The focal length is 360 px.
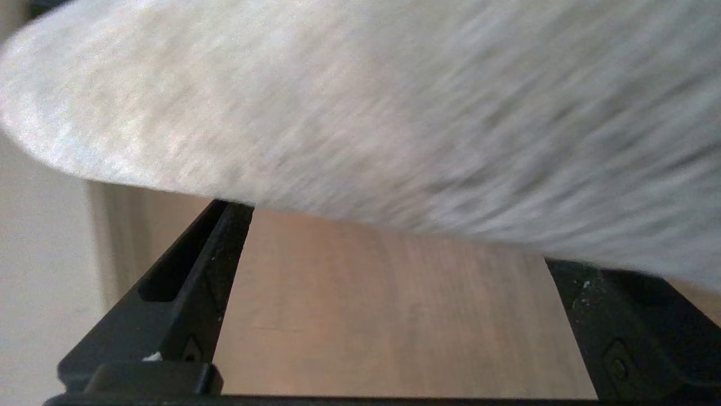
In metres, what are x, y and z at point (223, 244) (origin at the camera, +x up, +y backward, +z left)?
(-0.010, -0.092, 0.035)

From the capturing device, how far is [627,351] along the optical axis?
0.233 feet

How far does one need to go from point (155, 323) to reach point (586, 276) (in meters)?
0.093

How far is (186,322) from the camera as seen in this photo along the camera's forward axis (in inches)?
2.83

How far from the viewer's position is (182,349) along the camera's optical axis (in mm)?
70

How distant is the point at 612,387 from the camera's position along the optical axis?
0.077 metres

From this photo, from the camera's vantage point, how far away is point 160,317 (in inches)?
2.68

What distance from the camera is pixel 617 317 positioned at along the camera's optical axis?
74mm

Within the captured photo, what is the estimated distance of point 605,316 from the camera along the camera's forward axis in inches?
3.08

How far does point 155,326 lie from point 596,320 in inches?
3.64

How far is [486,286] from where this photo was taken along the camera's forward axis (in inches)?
7.94

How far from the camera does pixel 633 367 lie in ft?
0.229

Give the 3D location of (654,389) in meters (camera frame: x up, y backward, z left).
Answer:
(-0.033, -0.064, -0.052)

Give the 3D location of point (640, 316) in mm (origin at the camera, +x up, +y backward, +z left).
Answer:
(-22, -69, -53)

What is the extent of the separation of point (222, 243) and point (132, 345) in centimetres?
3.3
